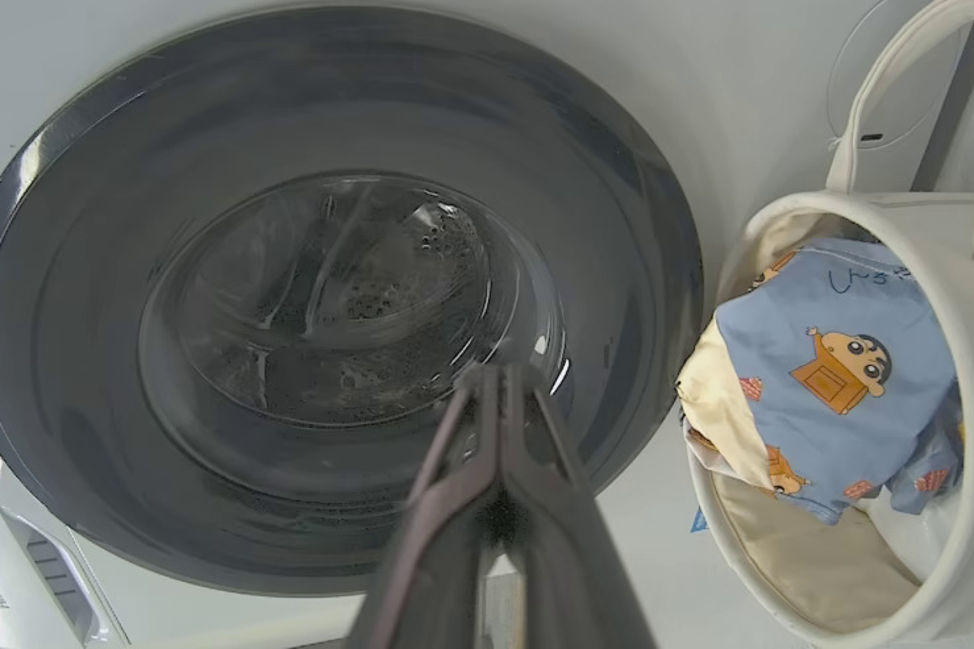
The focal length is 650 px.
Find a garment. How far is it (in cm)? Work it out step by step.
Position in the image: (831, 335)
Edges: (802, 246), (879, 488)
Apparent span = √((879 − 802)² + (488 − 246)²) = 254 px
Actual span ≈ 15.7 cm
Distance = focal length × actual span / apparent span = 650 × 15.7 / 254 = 40.2 cm
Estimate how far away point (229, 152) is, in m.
0.356
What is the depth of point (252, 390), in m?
0.506
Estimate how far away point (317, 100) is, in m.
0.339
